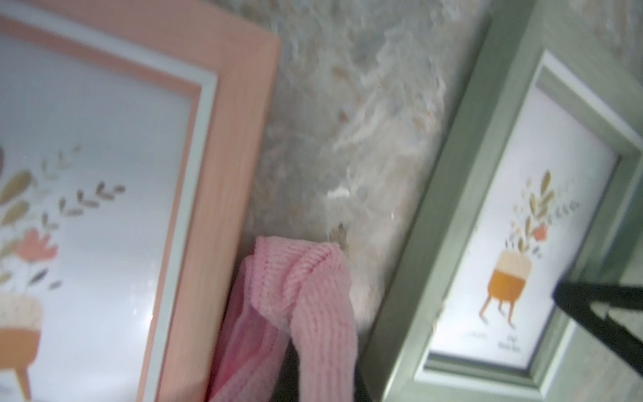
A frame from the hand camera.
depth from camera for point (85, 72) 7.2 cm.
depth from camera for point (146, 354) 8.7 cm.
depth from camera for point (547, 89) 11.1 cm.
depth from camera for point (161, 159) 8.1 cm.
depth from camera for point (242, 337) 8.6 cm.
